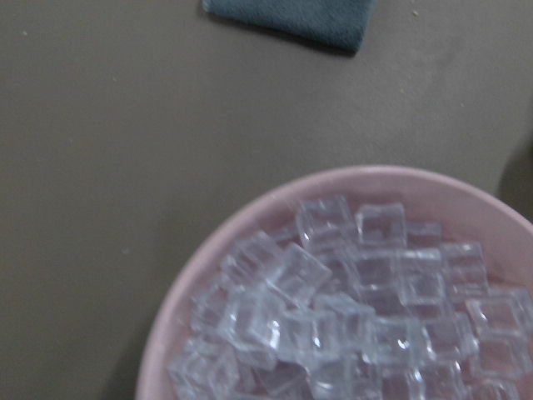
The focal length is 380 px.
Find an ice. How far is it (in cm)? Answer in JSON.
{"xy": [325, 220], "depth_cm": 19.6}
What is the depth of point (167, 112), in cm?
27.3
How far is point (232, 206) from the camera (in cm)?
26.4
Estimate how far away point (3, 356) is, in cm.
23.9
